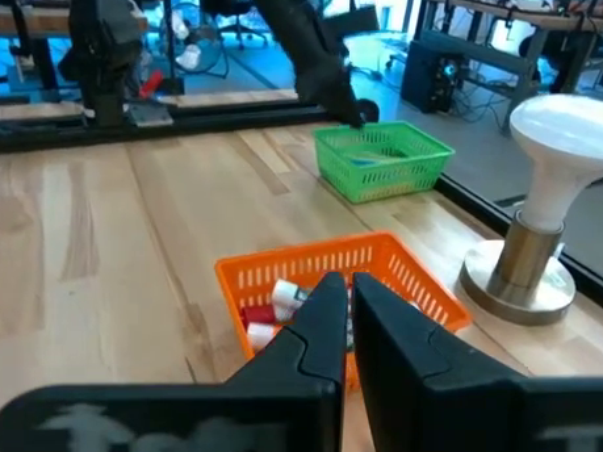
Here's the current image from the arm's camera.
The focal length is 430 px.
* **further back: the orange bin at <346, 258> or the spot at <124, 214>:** the spot at <124, 214>
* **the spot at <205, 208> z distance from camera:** 480 millimetres
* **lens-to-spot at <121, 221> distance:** 446 millimetres
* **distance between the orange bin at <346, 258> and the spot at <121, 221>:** 242 millimetres
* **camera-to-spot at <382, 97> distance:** 3712 millimetres
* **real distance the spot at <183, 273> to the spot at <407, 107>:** 3476 millimetres
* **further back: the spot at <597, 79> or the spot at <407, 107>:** the spot at <597, 79>
